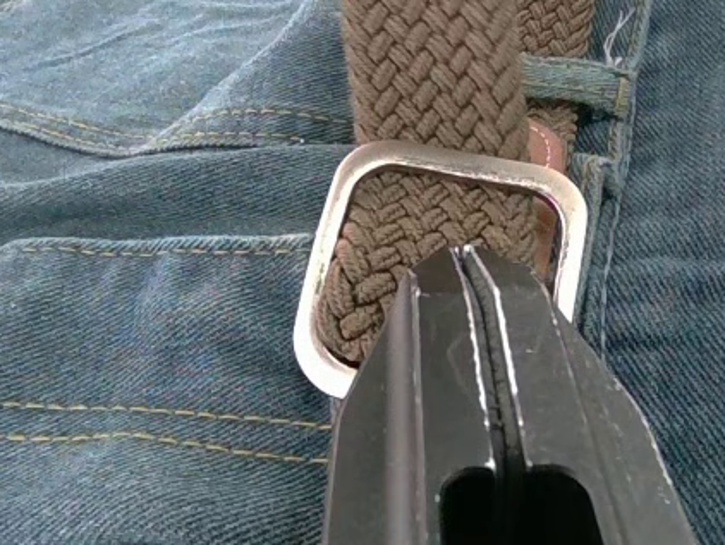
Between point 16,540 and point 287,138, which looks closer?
point 16,540

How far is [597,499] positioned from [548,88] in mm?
97

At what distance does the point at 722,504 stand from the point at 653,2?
0.111 meters

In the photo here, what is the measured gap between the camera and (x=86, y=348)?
125 mm

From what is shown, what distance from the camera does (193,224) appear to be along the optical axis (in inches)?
5.63

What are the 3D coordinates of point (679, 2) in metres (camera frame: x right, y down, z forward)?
(0.073, -0.062, 0.146)

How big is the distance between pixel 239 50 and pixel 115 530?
15.5cm

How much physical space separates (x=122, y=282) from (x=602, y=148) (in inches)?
3.74

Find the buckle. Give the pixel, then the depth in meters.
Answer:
(322, 269), 0.107 meters

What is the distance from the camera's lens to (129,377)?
0.392ft

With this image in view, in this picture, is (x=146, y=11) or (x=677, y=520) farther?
(x=146, y=11)

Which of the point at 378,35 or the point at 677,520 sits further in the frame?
the point at 378,35

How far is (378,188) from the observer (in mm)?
105

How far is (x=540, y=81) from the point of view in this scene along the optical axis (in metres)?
0.134

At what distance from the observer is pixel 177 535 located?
0.322 feet

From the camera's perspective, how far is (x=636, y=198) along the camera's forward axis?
0.396 ft

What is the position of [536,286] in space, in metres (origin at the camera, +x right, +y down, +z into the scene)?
(0.021, 0.002, 0.080)

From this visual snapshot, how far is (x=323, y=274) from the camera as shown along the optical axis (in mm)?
107
